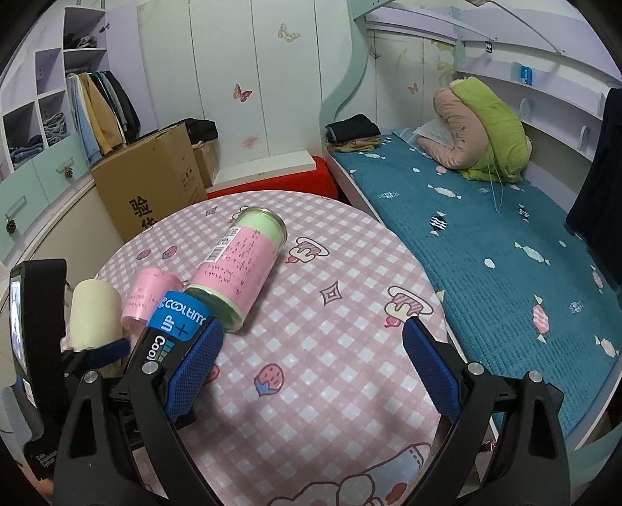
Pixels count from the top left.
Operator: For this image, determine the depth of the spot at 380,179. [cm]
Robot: I'd say 106.6 centimetres.
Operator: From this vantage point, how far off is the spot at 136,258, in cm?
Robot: Looks like 35.2 centimetres.
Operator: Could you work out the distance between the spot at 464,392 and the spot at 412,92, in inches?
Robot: 76.9 inches
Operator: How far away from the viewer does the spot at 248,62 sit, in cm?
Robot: Roughly 112.4 centimetres.
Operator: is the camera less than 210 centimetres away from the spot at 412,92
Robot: yes
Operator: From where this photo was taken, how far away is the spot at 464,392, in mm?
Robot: 59 millimetres or so.
